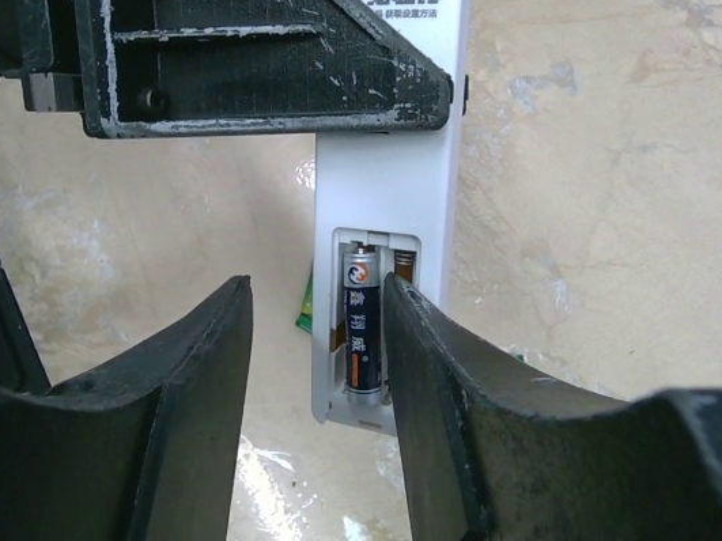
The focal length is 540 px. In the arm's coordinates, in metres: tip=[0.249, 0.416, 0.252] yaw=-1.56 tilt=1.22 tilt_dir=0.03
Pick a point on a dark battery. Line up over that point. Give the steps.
Dark battery: at (361, 279)
Going straight down, the gripper lands at: (317, 287)
Gap right in the image ≈ 0.012 m
Gap up in the image ≈ 0.000 m
Image right, in the arm's axes = (cos(yaw), sin(yaw)) = (cos(-1.56), sin(-1.56)) = (0.011, -1.000)
Image up, in the arm's axes = (-sin(yaw), cos(yaw)) = (1.000, 0.011)
Move = gap right · image right + gap up · image up = 0.012 · (0.011, -1.000) + 0.000 · (1.000, 0.011) = (0.000, -0.012) m
New position = tip + move = (0.249, 0.416) + (0.000, -0.012) = (0.249, 0.404) m
Distance to move = √(0.000² + (-0.012)²) = 0.012 m
Lined up already (within 0.02 m)? 0.012 < 0.02, so yes
